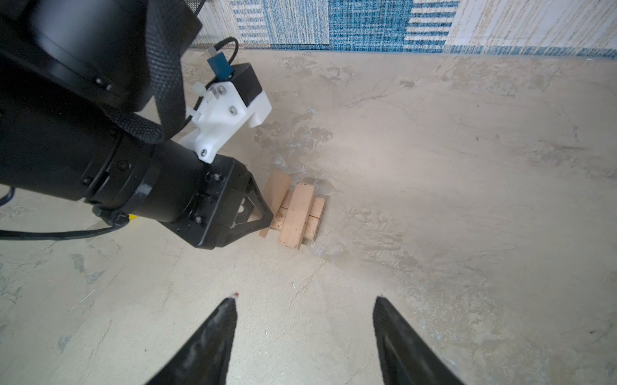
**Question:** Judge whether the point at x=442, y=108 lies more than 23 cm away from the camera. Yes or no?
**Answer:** yes

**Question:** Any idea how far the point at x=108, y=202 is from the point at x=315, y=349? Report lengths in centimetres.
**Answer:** Around 21.7 cm, point to point.

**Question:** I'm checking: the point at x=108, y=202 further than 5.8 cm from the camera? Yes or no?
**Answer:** yes

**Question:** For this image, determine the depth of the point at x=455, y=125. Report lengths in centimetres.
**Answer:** Depth: 30.9 cm.

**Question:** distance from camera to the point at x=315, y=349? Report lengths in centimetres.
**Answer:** Maybe 22.4 cm.

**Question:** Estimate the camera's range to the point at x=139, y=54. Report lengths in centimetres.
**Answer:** Its depth is about 10.1 cm.

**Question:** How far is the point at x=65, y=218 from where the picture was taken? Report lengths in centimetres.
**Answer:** Close to 34.9 cm.

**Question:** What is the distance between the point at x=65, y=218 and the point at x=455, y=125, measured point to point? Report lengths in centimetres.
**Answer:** Approximately 61.4 cm.

